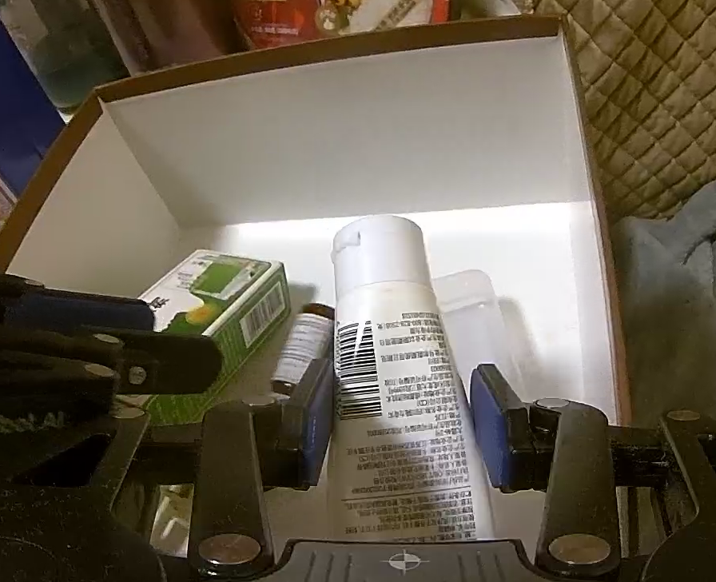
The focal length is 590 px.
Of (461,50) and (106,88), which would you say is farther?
(106,88)

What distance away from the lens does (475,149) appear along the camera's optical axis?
0.941 ft

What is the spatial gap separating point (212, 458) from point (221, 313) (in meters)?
0.190

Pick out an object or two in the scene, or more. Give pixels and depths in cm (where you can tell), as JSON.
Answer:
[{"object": "blue-grey towel", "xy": [709, 304], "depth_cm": 41.9}, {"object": "white bottle", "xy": [397, 368], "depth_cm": 13.5}, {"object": "glass jar", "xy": [45, 24]}, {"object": "clear plastic case", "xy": [469, 312]}]

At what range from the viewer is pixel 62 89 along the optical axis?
0.505 meters

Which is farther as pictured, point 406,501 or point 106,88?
point 106,88

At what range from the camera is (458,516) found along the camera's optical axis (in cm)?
11.6

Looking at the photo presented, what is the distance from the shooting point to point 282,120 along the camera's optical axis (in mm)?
289

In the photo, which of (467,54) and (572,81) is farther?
(467,54)

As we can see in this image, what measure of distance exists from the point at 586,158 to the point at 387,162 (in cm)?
13.3

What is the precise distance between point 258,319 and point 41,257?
4.33 inches

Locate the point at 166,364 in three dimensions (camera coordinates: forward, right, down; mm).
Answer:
(168, -56, 22)

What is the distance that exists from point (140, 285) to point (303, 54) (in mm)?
163

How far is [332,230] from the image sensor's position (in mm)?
342

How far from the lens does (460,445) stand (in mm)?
124

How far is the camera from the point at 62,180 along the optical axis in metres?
0.270

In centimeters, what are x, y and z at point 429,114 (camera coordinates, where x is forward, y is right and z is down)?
(27.3, 3.3, -8.3)

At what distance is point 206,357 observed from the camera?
7.16 inches
